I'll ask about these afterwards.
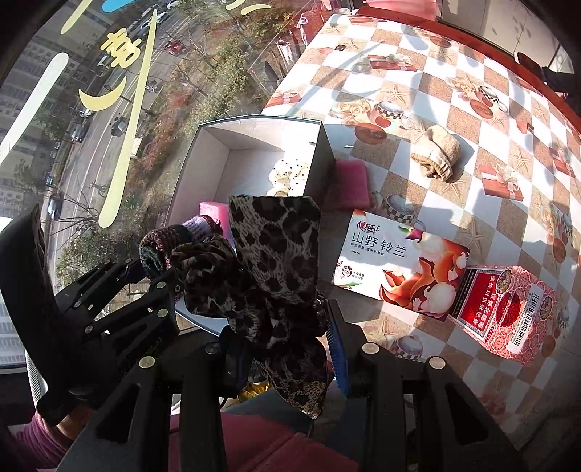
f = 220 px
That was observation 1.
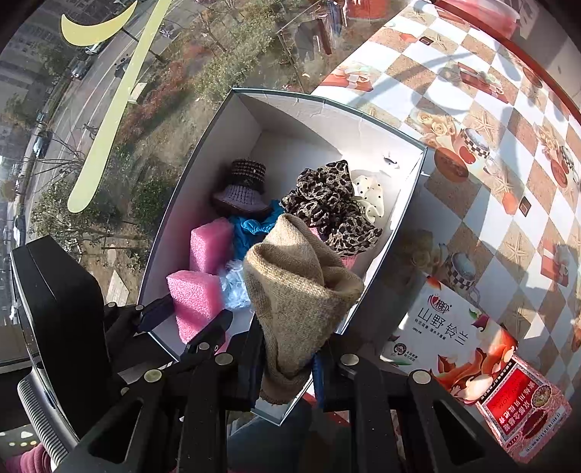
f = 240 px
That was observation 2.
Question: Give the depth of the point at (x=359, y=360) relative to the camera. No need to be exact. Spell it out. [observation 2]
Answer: three inches

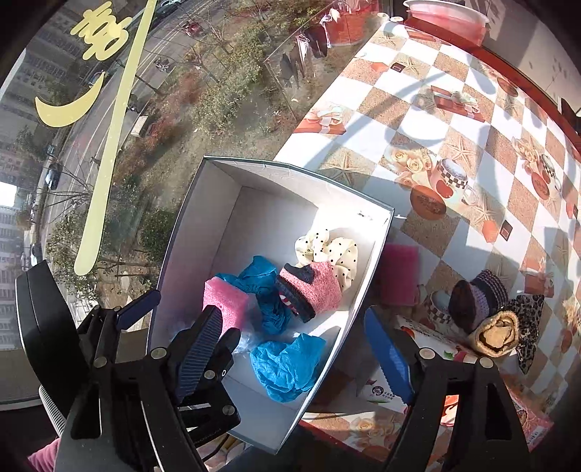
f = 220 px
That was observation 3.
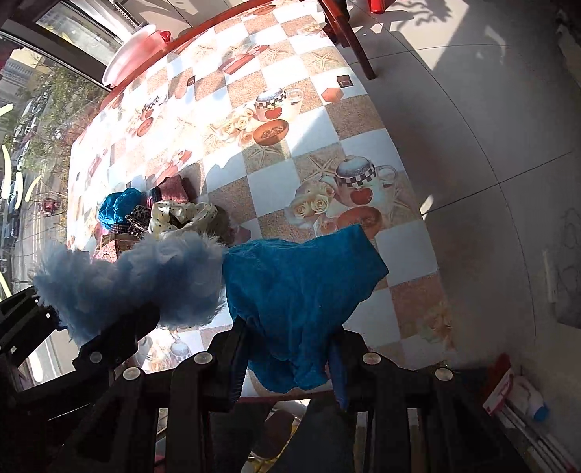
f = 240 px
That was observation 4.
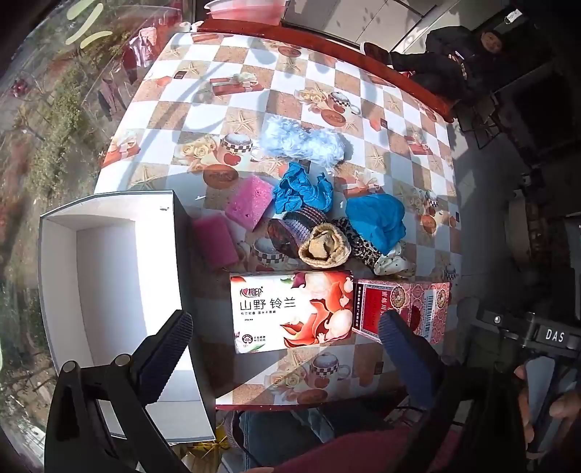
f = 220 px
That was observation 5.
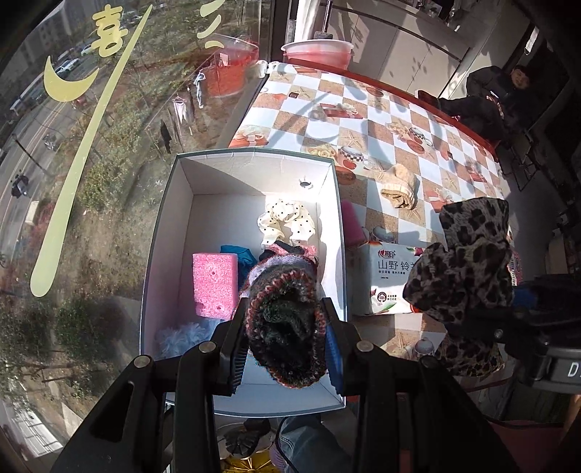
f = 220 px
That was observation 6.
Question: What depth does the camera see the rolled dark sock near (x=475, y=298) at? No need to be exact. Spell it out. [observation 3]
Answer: seven inches

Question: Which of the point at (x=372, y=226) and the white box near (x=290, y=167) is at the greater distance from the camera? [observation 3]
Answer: the point at (x=372, y=226)

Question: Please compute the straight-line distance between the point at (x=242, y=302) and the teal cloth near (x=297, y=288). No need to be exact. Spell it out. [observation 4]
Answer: one inch

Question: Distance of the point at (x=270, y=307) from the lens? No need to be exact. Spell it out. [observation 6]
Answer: three inches

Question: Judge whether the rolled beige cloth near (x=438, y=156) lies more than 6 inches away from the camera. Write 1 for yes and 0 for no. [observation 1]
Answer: 1

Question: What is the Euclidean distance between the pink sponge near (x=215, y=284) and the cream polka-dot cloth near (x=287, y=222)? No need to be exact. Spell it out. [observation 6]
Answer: five inches

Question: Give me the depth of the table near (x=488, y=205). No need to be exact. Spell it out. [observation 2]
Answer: nine inches

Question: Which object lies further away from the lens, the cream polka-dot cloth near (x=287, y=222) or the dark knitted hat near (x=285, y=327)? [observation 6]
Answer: the cream polka-dot cloth

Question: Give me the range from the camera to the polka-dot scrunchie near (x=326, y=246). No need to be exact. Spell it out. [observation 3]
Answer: ten inches

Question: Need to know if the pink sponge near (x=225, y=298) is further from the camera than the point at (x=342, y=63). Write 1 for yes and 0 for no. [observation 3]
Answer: 0

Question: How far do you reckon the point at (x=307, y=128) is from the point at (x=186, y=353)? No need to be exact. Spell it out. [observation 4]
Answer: fifteen inches

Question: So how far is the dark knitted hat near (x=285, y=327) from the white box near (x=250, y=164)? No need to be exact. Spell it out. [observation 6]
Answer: ten inches

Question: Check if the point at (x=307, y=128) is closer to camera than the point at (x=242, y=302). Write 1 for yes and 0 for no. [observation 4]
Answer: 0

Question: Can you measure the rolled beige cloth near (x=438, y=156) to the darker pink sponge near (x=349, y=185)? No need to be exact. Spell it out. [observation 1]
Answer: five inches

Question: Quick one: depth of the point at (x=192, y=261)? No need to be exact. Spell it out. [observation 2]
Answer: ten inches

